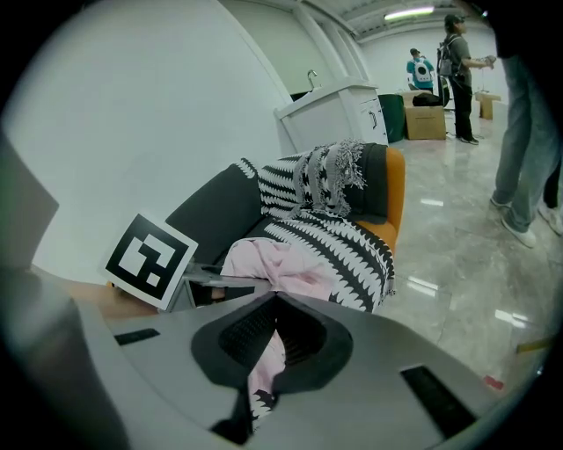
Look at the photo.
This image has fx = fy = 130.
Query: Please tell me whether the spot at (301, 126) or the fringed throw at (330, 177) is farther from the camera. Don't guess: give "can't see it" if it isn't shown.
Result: The spot at (301, 126)
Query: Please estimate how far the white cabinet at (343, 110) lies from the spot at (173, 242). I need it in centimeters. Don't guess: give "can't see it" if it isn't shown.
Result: 79.2 cm
